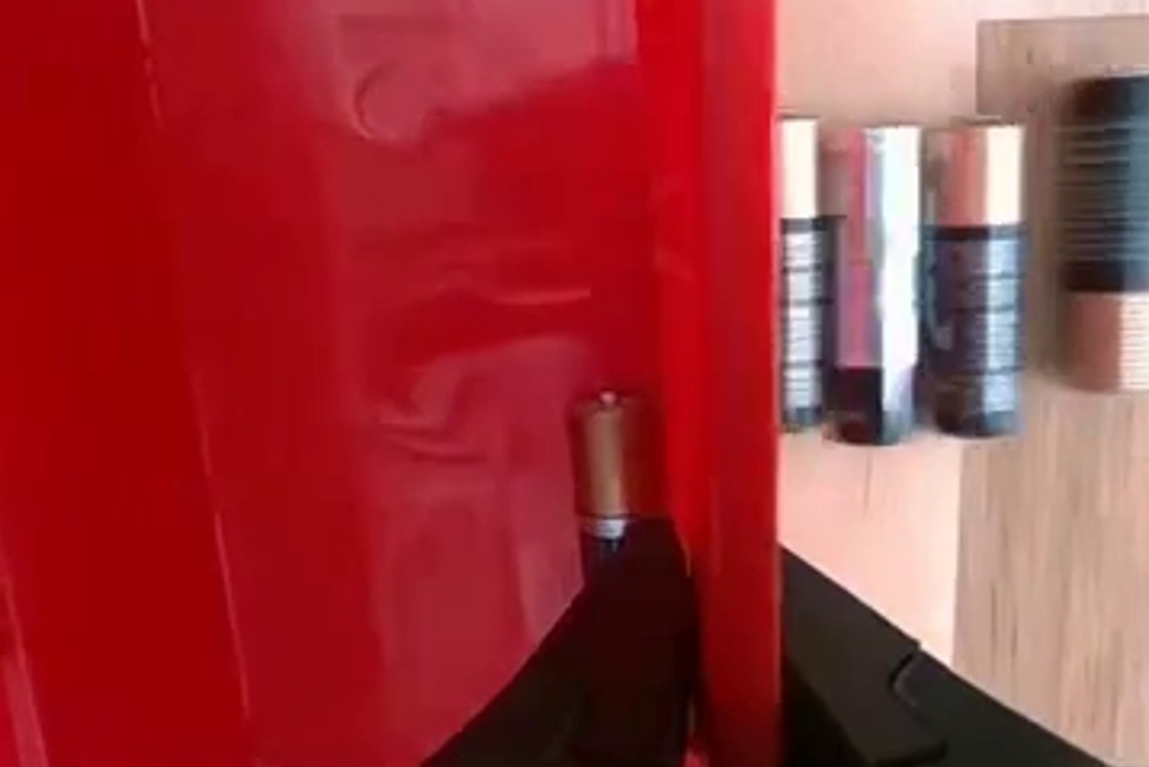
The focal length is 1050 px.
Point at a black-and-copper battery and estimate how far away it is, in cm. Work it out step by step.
Position in the image: (970, 303)
Edges: (969, 435), (978, 124)
Size in the image = √((978 - 969)² + (435 - 124)²) = 311 px
Real size ≈ 5.0 cm
Depth = focal length · real size / size in the image = 1050 · 5.0 / 311 = 16.9 cm
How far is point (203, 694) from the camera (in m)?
0.18
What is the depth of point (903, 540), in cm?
18.2
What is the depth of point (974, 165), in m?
0.16
